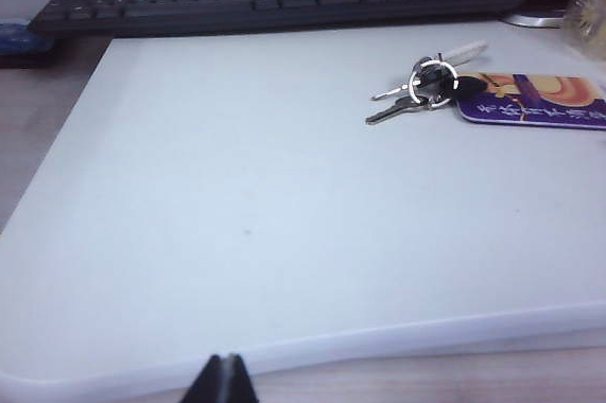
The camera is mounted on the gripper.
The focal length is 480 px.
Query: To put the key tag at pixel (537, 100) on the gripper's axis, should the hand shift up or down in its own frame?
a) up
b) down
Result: b
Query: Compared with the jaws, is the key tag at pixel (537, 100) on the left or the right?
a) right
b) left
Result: a
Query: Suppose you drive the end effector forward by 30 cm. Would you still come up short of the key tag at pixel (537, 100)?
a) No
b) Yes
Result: a
